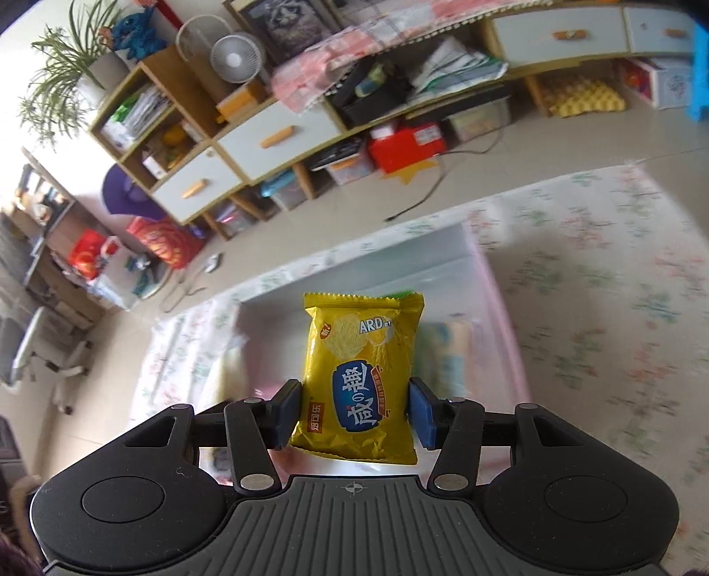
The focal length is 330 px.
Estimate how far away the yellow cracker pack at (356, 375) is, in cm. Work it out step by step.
Actual span ≈ 6.1 cm
Edges: (353, 459), (360, 296)
Span in pixels = √((360 − 353)² + (459 − 296)²) = 163 px
Depth = focal length × actual span / span in pixels = 330 × 6.1 / 163 = 12.3 cm
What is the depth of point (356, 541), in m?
0.042
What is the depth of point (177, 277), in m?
1.395
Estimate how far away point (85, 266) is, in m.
1.267
